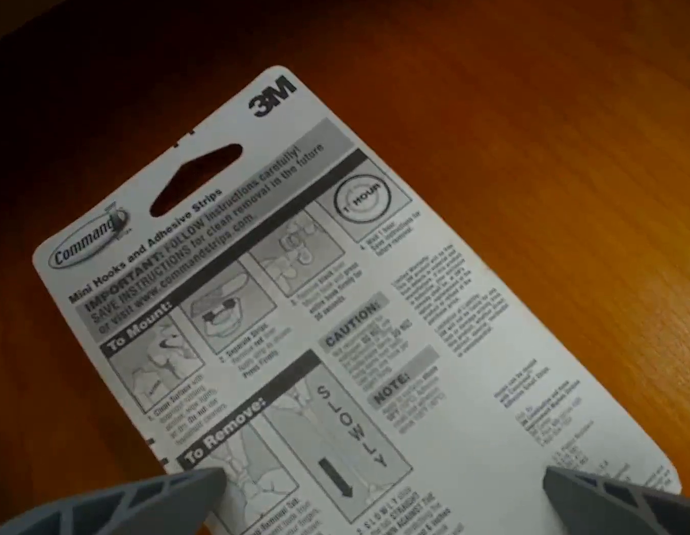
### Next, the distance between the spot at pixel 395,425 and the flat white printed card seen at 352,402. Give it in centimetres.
1.2 cm.

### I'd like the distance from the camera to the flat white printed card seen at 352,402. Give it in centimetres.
12.1 cm.

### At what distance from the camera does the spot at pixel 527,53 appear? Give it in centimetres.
20.3 cm.

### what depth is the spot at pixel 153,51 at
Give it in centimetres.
20.0 cm.

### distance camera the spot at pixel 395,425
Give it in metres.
0.119 m.

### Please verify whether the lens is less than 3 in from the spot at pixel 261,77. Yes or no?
No.

